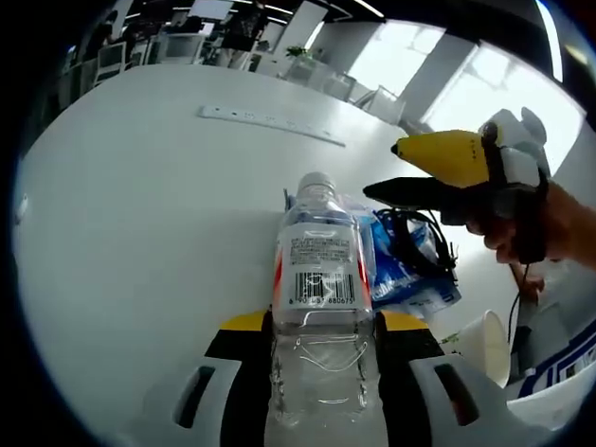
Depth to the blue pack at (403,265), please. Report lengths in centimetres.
Around 17.3 centimetres.
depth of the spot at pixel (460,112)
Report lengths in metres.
Around 1.537 metres.
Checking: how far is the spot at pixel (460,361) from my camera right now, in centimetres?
Around 4.3 centimetres.
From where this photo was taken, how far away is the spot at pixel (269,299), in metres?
Around 0.134 metres.
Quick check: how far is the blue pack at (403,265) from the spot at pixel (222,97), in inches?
Around 17.6 inches.
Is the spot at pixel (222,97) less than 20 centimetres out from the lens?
Nope.
